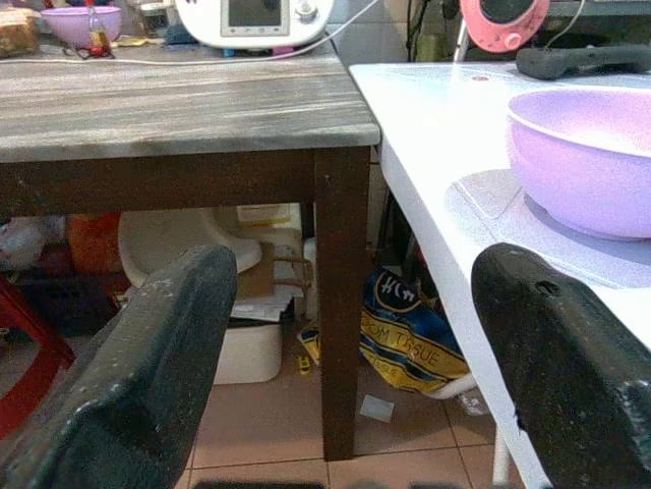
- distance from camera to point (90,171): 0.427 metres
- lens-to-point (326,52) distance: 0.735 metres
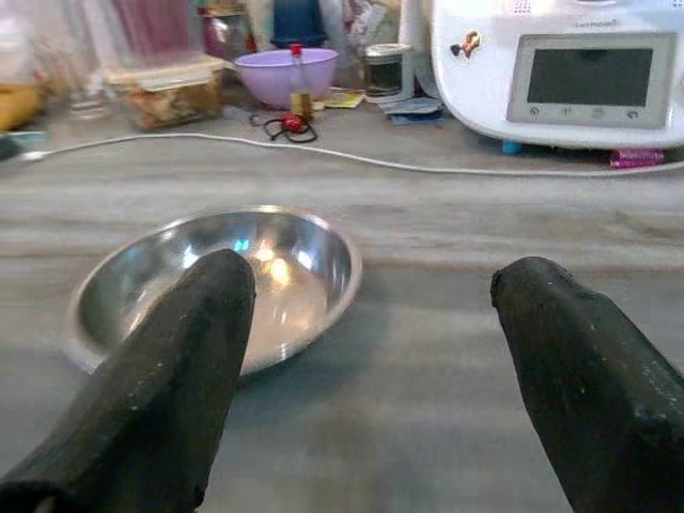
- distance from camera to point (599,93): 0.363 metres
- lens-to-point (406,369) distance: 0.189 metres
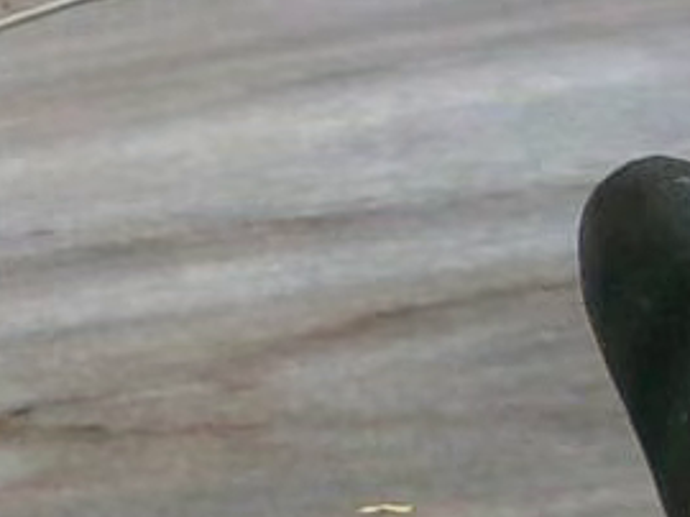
- distance from camera to point (185,152): 0.314 metres
- lens-to-point (274,62) distance: 0.366 metres
